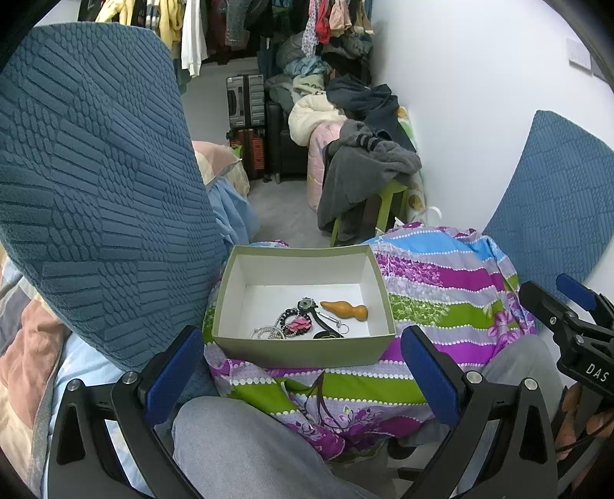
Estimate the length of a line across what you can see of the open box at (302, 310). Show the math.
Physical span ≈ 19.9 cm
Edges: (302, 248), (303, 367)
Span in pixels = √((303 − 302)² + (367 − 248)²) = 119 px
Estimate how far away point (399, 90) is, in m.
1.01
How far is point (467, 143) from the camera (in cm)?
63.5
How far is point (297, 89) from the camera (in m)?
1.29
